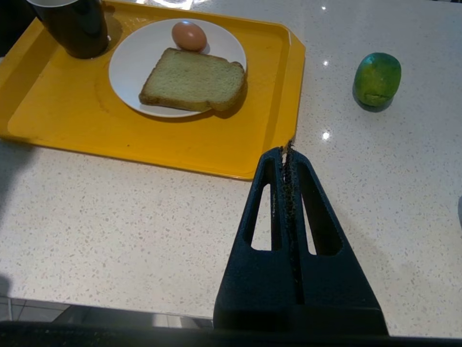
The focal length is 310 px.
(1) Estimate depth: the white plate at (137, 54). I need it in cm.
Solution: Approximately 47.4 cm.
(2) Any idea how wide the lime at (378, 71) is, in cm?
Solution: Approximately 6.0 cm.
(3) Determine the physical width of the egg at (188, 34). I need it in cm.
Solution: Approximately 5.6 cm.
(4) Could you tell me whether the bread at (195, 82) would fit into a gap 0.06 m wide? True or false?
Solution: False.
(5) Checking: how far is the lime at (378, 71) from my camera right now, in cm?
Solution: Approximately 41.6 cm.
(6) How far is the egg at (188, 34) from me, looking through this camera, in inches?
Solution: Approximately 18.2 in.
